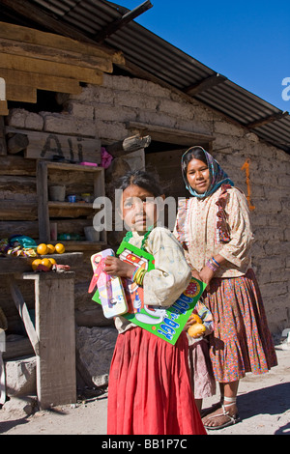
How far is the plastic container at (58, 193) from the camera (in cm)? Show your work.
Edge pixels: (48, 193), (65, 193)
Real size ≈ 17.1 cm
Apparent size = 65 - 48 = 17 px
Focal length ≈ 470 px
Depth = focal length × real size / apparent size = 470 × 17.1 / 17 = 472.8 cm
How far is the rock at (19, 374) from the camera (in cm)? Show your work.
Edge pixels: (21, 359), (21, 396)
Real size ≈ 31.7 cm
Apparent size = 396 - 359 = 37 px
Depth = focal length × real size / apparent size = 470 × 31.7 / 37 = 402.7 cm
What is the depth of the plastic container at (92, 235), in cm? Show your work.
Edge pixels: (84, 233), (100, 233)
Real size ≈ 16.6 cm
Apparent size = 100 - 84 = 16 px
Depth = focal length × real size / apparent size = 470 × 16.6 / 16 = 487.6 cm
